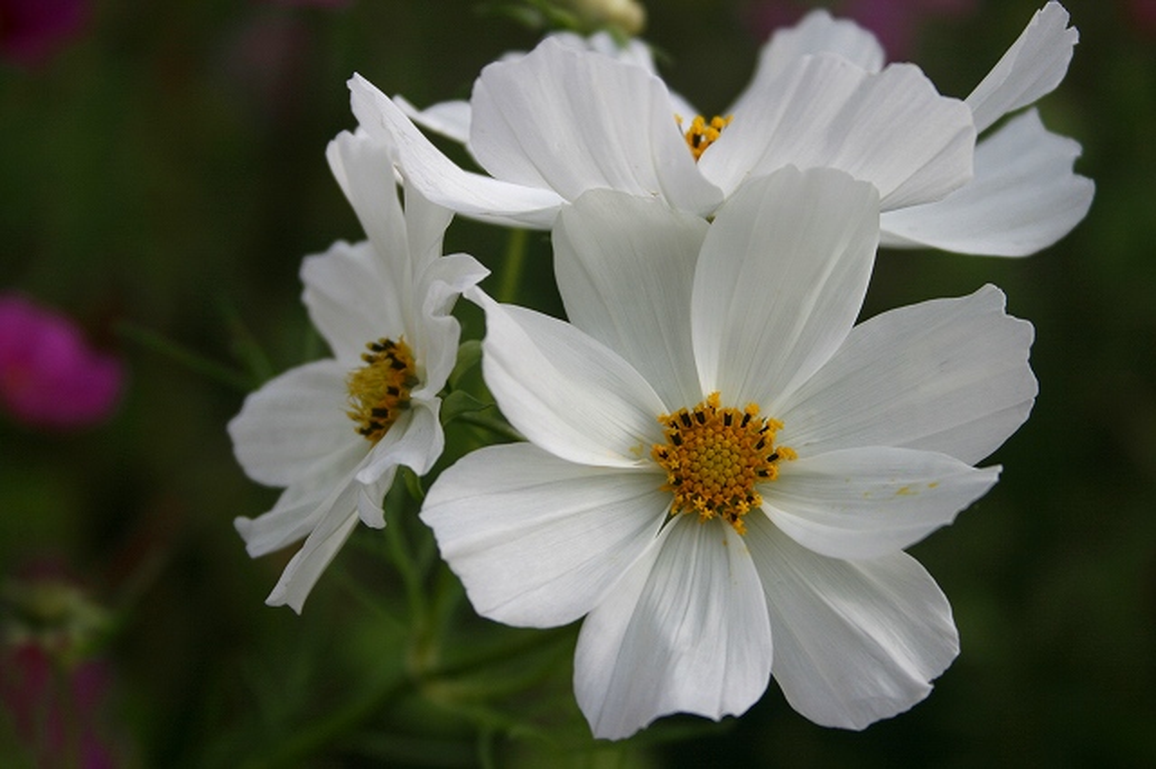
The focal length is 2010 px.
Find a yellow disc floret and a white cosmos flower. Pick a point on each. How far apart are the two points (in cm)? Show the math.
Yellow disc floret: pixel (717, 459), depth ≈ 25.0 cm
White cosmos flower: pixel (790, 461), depth ≈ 25.3 cm
Gap across the image ≈ 0.9 cm
Depth gap = 25.3 - 25.0 = 0.3 cm
Straight-line distance = √(gap across the image² + depth gap²) = √(0.9² + 0.3²) = 0.9 cm
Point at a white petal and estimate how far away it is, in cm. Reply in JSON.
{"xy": [851, 130], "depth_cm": 23.9}
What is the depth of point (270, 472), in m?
0.279
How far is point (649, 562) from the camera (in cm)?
24.4
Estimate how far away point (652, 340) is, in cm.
25.2
